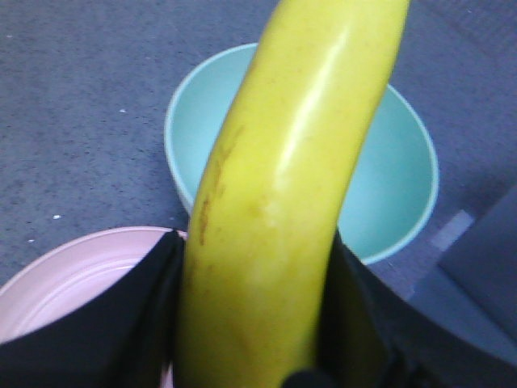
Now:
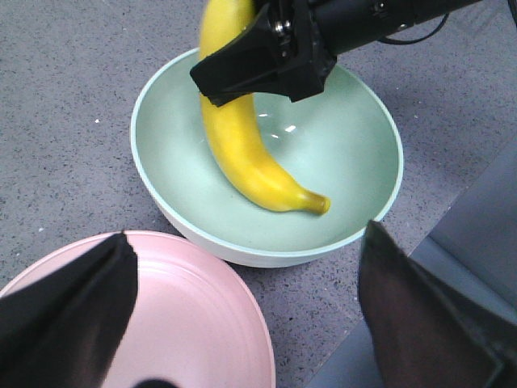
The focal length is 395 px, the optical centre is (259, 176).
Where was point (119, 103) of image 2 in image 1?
[147, 95]
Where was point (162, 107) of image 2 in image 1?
[194, 104]
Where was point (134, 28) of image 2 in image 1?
[167, 19]
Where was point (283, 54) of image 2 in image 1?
moved
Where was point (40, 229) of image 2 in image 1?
[56, 216]
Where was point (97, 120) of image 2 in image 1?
[123, 110]
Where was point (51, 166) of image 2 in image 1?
[72, 153]
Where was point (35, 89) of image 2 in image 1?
[63, 72]
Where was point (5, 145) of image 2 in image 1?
[28, 126]
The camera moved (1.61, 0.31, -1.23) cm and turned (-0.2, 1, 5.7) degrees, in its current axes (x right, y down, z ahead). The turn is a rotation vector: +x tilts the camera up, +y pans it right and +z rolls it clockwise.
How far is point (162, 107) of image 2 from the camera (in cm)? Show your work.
Match in image 1: (194, 104)
Lens distortion: small
Without the rotation = (194, 104) rotated by (0.2, -1, -5.7) degrees = (180, 110)
Parallax in x = 180 - 162 = 18 px
Pixels from centre = 180 - 259 = -79 px
Depth = (focal length * move right - pixels from centre * move ahead) / parallax = (395 * 1.61 - (-79) * (-1.23)) / 18 = (635.95 - 97.17) / 18 = 538.78 / 18 = 29.9 cm
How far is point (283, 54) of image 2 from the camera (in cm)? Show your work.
Match in image 1: it moved, so can't triangulate
Estimated depth ~ 21.5 cm
